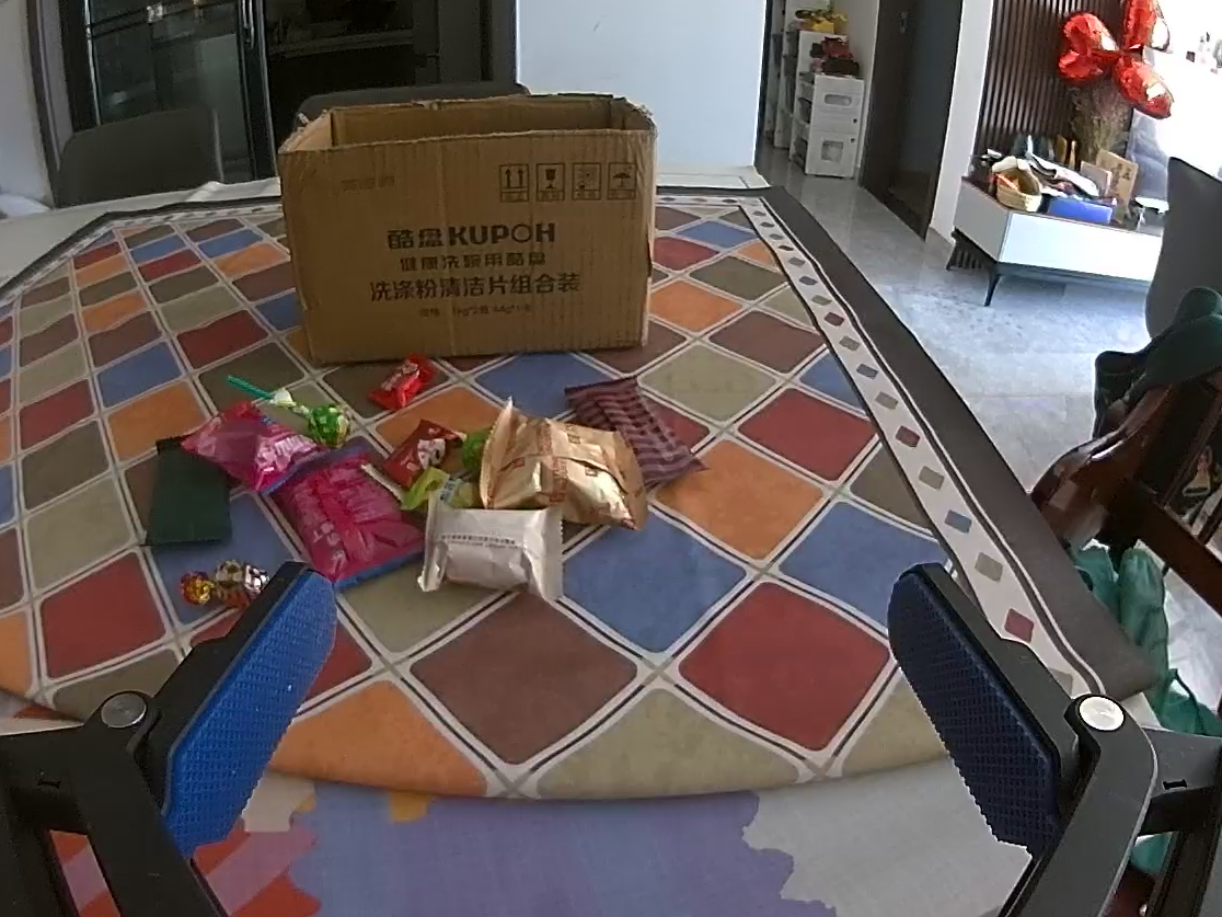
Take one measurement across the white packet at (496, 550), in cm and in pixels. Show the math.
Actual size ≈ 5.8 cm
Edges: (425, 544), (561, 557)
Size in pixels = √((561 − 425)² + (557 − 544)²) = 137 px
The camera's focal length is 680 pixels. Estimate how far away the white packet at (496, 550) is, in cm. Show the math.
Depth = focal length × actual size / size in pixels = 680 × 5.8 / 137 = 28.8 cm
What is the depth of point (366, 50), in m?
3.14
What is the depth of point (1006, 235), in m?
2.08
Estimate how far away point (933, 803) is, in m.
0.19
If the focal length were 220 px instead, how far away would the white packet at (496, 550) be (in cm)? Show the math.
Depth = focal length × actual size / size in pixels = 220 × 5.8 / 137 = 9.3 cm
